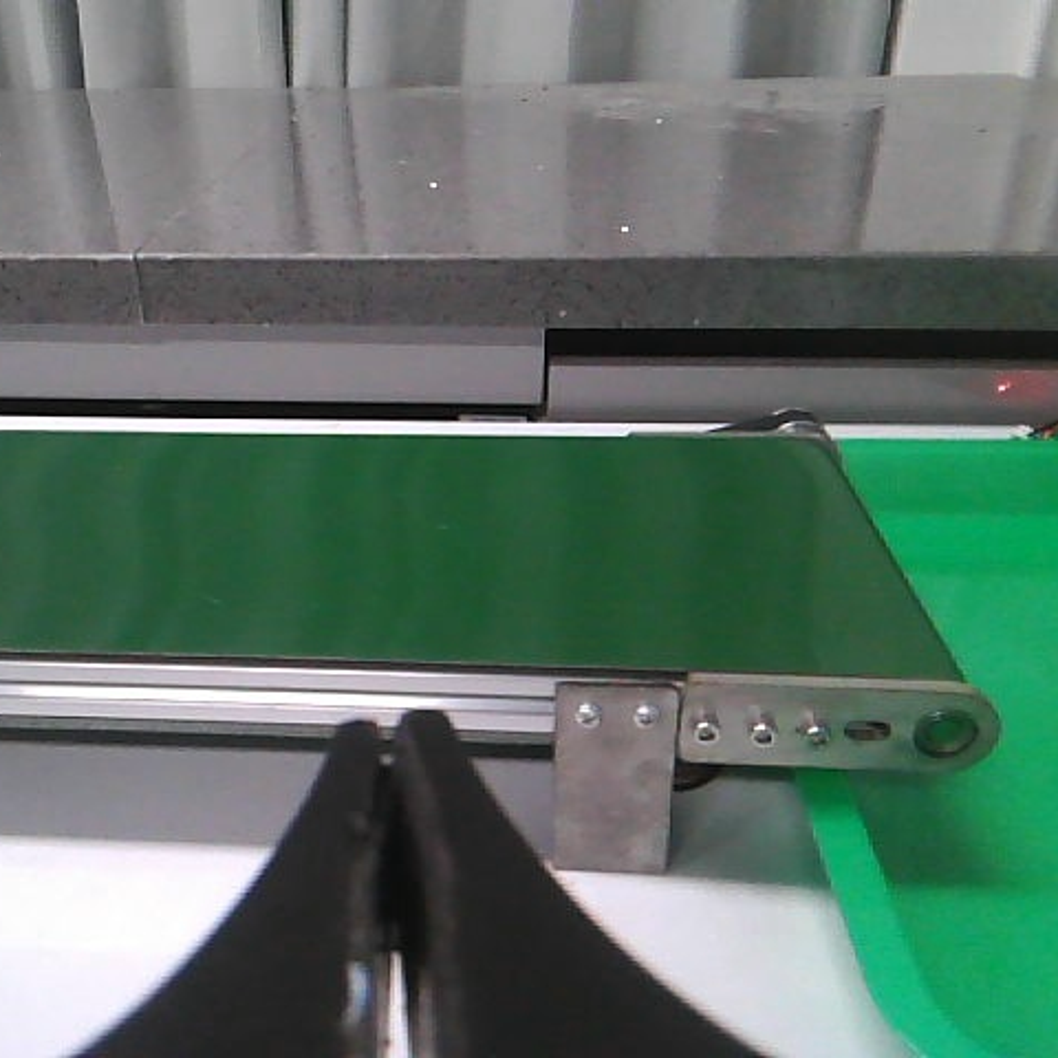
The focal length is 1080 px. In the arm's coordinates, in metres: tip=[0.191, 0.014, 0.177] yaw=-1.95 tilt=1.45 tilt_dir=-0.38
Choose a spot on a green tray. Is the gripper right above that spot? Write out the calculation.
Green tray: pixel (959, 871)
Going straight down, the gripper lands: below the picture
Offset right in the picture ≈ 0.158 m
Offset up in the picture ≈ 0.148 m
Picture right, in the arm's axes = (cos(yaw), sin(yaw)) = (cos(-1.95), sin(-1.95)) = (-0.370, -0.929)
Picture up, in the arm's axes = (-sin(yaw), cos(yaw)) = (0.929, -0.370)
Move = offset right × picture right + offset up × picture up = 0.158 × (-0.370, -0.929) + 0.148 × (0.929, -0.370) = (0.079, -0.202) m
New position = tip + move = (0.191, 0.014) + (0.079, -0.202) = (0.270, -0.188) m
Distance to move = √(0.079² + (-0.202)²) = 0.217 m
Lined up (within 0.02 m)? 0.217 ≥ 0.02, so no
